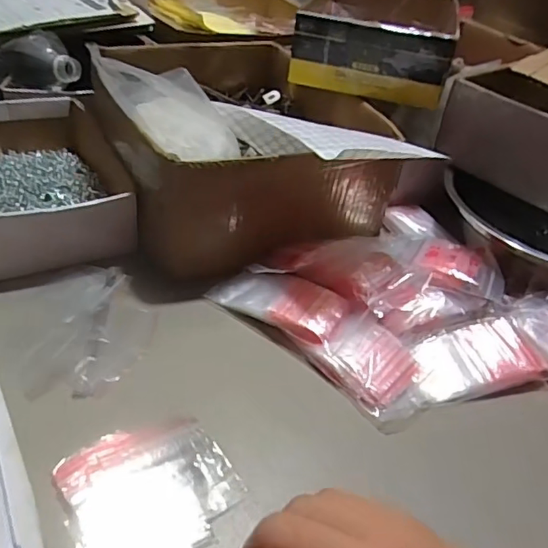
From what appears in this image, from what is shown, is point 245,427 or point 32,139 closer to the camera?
point 245,427

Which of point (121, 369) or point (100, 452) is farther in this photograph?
point (121, 369)

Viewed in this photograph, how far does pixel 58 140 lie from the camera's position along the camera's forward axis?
658mm

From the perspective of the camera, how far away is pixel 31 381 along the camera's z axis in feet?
1.252

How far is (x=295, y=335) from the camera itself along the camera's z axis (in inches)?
17.03

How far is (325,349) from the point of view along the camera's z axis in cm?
42.2

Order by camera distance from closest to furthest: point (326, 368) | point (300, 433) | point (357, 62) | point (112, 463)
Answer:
point (112, 463) < point (300, 433) < point (326, 368) < point (357, 62)

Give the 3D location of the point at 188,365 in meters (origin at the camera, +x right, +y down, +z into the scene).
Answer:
(-0.066, 0.071, 0.412)

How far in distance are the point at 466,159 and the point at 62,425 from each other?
482 millimetres

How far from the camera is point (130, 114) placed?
459 millimetres

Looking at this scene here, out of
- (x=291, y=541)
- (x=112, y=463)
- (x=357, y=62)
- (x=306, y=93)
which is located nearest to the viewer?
(x=291, y=541)

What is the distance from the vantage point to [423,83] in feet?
1.919

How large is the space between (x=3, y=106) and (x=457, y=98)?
51.8 cm

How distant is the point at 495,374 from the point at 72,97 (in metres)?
0.562

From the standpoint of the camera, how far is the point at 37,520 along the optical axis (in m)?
0.306

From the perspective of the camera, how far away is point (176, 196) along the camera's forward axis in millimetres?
462

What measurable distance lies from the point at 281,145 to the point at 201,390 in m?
0.294

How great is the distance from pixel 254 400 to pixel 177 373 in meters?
0.063

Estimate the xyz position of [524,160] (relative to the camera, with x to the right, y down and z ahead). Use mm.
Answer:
(262, -119, 556)

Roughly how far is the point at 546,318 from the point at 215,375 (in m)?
0.292

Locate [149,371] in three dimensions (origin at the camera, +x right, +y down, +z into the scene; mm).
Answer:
(-95, 74, 404)

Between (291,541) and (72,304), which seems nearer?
(291,541)

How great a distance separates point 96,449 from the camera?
1.123 feet
